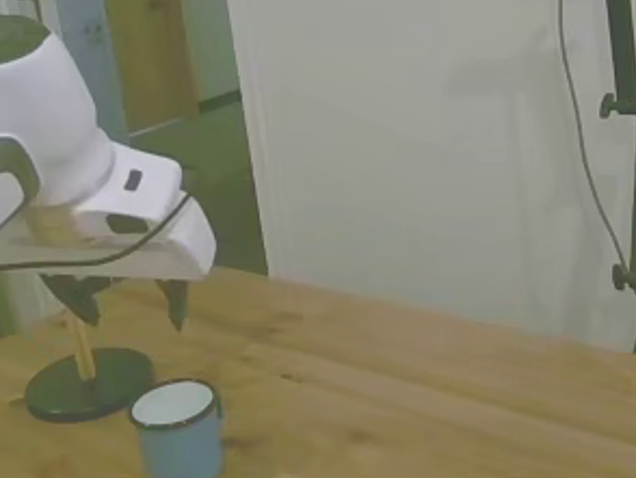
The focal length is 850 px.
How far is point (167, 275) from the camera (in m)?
0.74
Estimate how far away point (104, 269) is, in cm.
73.0
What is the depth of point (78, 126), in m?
0.61
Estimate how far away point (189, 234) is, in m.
0.68
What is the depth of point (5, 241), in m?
0.72
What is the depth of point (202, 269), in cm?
70.7
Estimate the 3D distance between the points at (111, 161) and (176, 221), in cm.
7.0
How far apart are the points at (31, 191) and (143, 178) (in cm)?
10.0
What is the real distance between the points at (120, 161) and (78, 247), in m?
0.09
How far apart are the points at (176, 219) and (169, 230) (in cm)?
1.2
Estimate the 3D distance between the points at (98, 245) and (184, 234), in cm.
8.5
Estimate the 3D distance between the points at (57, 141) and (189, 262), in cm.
16.3
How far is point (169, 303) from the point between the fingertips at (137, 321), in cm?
7.0
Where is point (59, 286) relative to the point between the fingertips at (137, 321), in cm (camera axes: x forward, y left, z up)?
-4.4, 6.3, 4.0
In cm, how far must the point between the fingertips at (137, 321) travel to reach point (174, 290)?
9.1
